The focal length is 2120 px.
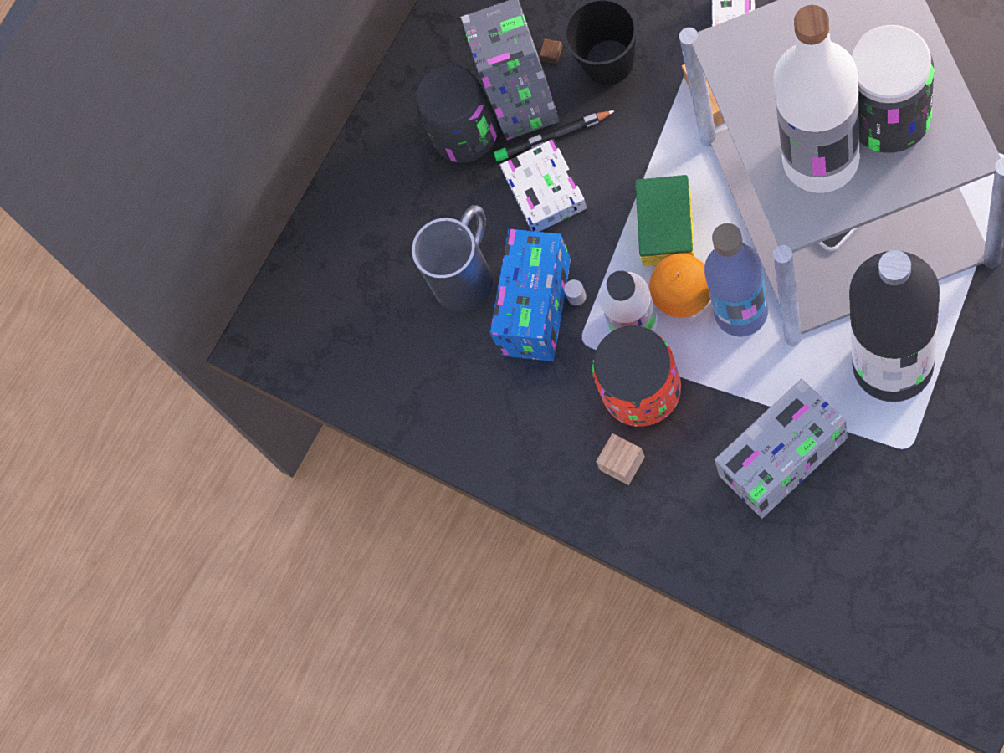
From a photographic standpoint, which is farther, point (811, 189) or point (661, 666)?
point (661, 666)

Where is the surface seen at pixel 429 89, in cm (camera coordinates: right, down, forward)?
(-8.1, -32.2, 237.4)

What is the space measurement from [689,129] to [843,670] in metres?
0.643

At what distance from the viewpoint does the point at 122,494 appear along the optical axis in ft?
10.129

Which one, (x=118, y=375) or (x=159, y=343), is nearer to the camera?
(x=159, y=343)

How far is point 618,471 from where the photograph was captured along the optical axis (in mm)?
2286

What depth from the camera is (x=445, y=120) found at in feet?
7.739

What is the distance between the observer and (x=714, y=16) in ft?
7.890

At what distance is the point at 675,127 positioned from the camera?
95.72 inches

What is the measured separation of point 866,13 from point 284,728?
1349mm

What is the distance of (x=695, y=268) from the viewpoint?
231.3 centimetres

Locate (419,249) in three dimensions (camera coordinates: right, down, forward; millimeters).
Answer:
(-91, -140, 2340)

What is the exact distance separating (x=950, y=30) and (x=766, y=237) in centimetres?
32.3

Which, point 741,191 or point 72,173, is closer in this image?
point 72,173

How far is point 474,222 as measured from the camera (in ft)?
8.005

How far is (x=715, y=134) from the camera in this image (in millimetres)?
2404

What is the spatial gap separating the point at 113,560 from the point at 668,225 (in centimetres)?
111.3
